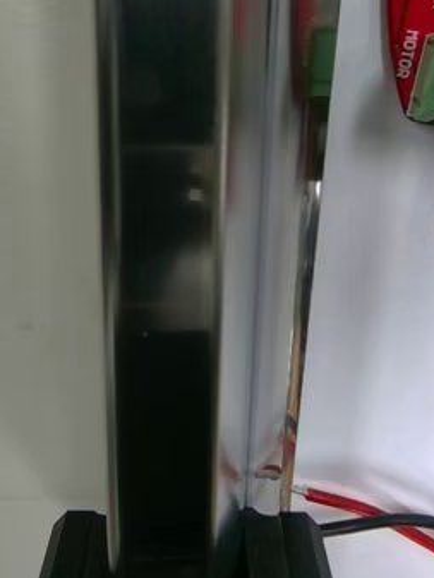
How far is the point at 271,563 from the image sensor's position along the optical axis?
90 mm

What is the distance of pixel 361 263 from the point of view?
0.096 meters

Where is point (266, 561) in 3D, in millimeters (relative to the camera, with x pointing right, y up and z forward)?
(6, -34, 90)

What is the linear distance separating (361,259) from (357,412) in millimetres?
25

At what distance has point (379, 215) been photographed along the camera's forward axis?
0.305 feet

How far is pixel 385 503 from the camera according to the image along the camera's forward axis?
4.45 inches

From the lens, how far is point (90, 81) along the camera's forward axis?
0.086 meters

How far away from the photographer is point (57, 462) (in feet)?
0.363

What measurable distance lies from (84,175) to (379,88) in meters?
0.041

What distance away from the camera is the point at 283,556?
0.091m

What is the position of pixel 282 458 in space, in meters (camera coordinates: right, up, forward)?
(0.010, -0.026, 0.109)

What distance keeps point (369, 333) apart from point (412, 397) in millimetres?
13

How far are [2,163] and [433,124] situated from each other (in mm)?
56

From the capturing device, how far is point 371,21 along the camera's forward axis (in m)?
0.082

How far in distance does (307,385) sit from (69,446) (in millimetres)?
39

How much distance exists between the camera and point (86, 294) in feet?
0.323

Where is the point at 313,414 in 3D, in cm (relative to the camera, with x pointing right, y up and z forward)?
(1.4, -1.9, 10.6)
